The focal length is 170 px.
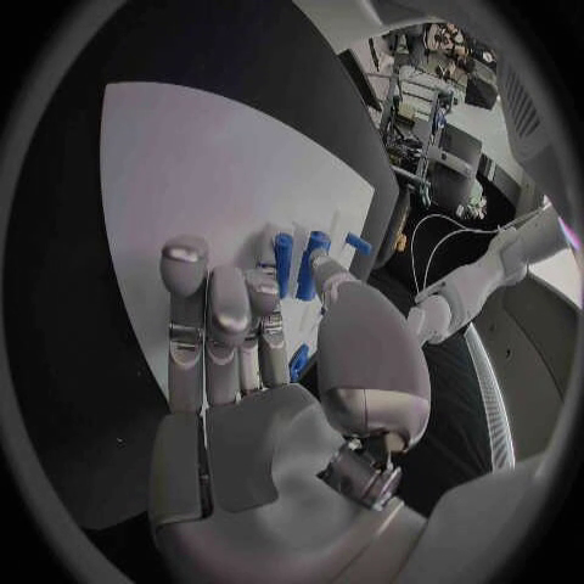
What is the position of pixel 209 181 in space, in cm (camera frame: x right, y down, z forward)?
(-4.7, -5.3, 8.3)

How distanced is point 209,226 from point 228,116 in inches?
2.25

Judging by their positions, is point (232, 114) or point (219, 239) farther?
point (219, 239)

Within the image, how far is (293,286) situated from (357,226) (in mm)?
178

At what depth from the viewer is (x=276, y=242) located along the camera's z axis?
0.126m

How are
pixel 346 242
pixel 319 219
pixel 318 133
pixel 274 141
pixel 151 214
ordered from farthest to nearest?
pixel 346 242, pixel 319 219, pixel 318 133, pixel 274 141, pixel 151 214

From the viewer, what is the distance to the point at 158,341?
98 millimetres

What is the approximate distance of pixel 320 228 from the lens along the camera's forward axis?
19.2cm

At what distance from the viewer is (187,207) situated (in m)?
0.081

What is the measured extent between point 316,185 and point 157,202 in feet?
0.466

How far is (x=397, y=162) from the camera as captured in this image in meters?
0.984

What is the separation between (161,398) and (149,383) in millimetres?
24

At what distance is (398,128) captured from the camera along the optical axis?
0.829 metres

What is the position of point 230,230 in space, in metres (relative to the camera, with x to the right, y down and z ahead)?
(-0.041, -0.035, 0.110)

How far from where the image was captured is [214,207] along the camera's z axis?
0.306ft

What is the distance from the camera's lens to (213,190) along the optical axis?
0.088 metres

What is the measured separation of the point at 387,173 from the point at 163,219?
44.6cm

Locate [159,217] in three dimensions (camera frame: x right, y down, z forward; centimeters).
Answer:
(-7.1, -3.3, 7.1)

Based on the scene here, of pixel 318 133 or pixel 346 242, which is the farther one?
pixel 346 242

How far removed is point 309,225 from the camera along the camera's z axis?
174mm

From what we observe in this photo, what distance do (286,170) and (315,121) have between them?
0.171 ft

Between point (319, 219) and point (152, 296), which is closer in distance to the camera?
point (152, 296)

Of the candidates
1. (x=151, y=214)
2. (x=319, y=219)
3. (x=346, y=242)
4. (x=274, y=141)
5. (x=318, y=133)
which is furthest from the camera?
(x=346, y=242)
